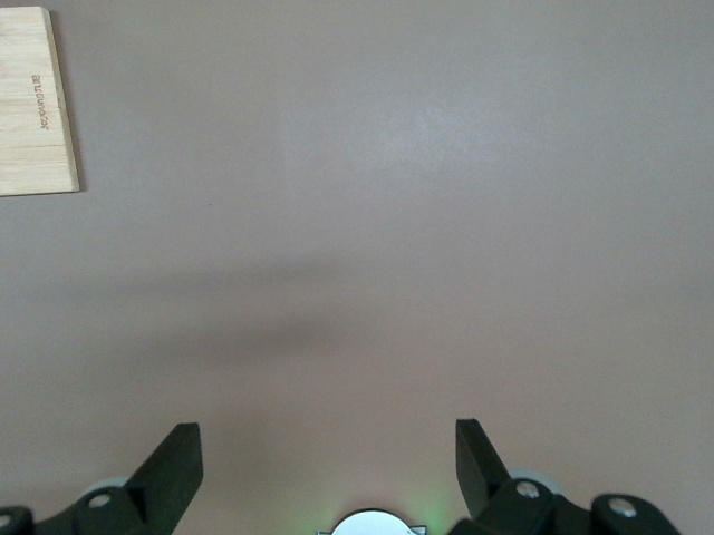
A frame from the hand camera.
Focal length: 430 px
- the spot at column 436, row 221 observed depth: 62.9 cm
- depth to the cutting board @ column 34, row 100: 57.8 cm
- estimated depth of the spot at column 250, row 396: 67.8 cm
